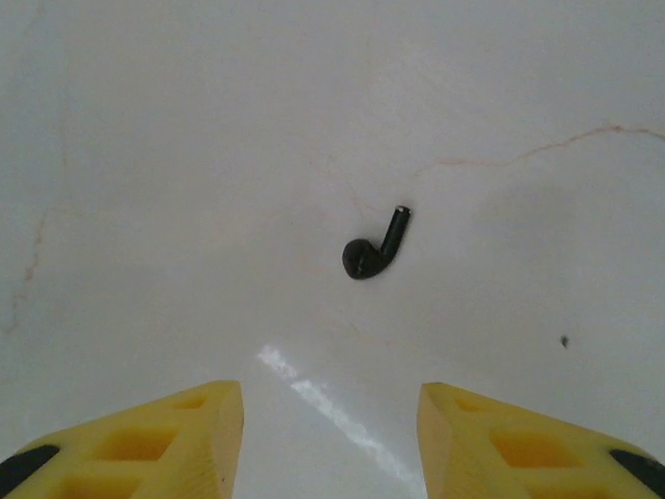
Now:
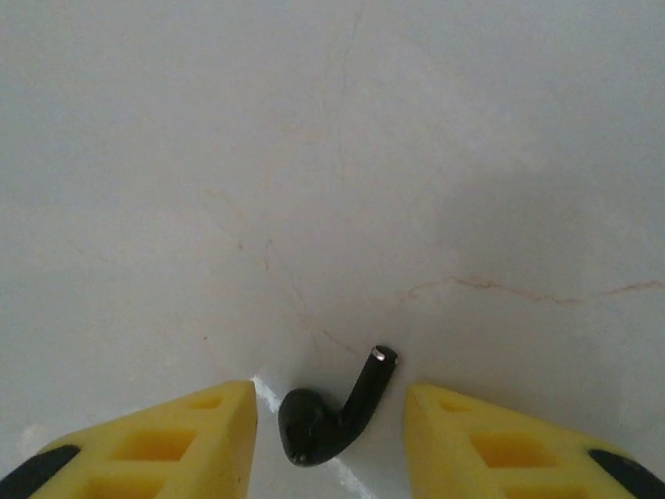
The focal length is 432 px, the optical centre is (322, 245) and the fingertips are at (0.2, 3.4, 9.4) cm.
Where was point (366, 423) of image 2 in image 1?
[395, 252]
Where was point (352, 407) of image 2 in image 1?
[386, 245]
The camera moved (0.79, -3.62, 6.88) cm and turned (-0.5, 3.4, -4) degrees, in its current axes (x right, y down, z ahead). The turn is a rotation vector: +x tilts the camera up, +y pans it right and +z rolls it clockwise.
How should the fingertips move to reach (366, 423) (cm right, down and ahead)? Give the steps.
Same point in image 1: (395, 252)
Lens distortion: small
Corrected for the turn = (395, 252) rotated by (0.5, -3.4, 4) degrees = (368, 252)
Shift in y = 252 - 423 = -171 px
Pixels from centre = 252 - 245 = 7 px
Depth = (focal length · move down - pixels from centre · move ahead) / shift = (432 · (-3.62) - 7 · 6.88) / (-171) = (-1563.84 - 48.16) / (-171) = -1612 / (-171) = 9.4 cm
Right of the camera = (x - centre x) · depth / focal length = (366 - 322) · 9.4 / 432 = 1.0 cm
Down from the camera = (y - centre y) · depth / focal length = (423 - 245) · 9.4 / 432 = 3.9 cm
Offset = (right, down, depth) - fingertips = (1.0, 3.9, 9.4) - (0.2, 3.4, 9.4) = (0.8, 0.5, 0.0) cm
Between the fingers? yes
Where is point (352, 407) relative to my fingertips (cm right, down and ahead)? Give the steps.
Same point in image 1: (386, 245)
Lens distortion: small
Corrected for the turn = (386, 245) rotated by (0.5, -3.4, 4) degrees = (360, 245)
Shift in y = 245 - 407 = -162 px
Pixels from centre = 245 - 245 = 0 px
Depth = (focal length · move down - pixels from centre · move ahead) / shift = (432 · (-3.62) - 0 · 6.88) / (-162) = (-1563.84 - 0) / (-162) = -1563.84 / (-162) = 9.7 cm
Right of the camera = (x - centre x) · depth / focal length = (352 - 322) · 9.7 / 432 = 0.7 cm
Down from the camera = (y - centre y) · depth / focal length = (407 - 245) · 9.7 / 432 = 3.6 cm
Offset = (right, down, depth) - fingertips = (0.7, 3.6, 9.7) - (0.2, 3.4, 9.4) = (0.5, 0.2, 0.3) cm
Between the fingers? yes
